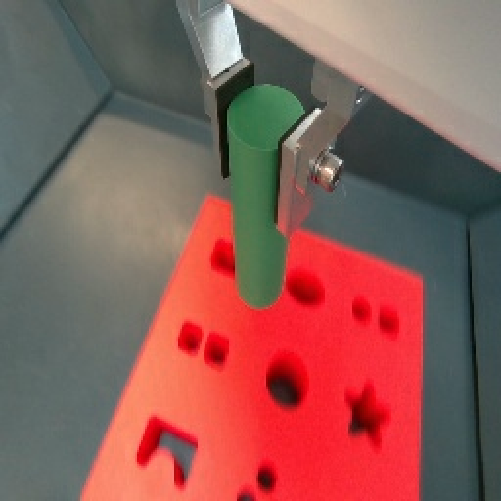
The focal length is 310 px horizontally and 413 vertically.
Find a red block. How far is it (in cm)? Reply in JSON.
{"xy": [316, 396], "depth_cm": 24.6}
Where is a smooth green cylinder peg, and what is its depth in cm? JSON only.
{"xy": [259, 118], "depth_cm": 12.1}
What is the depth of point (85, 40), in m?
0.448
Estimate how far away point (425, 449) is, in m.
0.280
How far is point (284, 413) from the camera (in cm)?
24.0
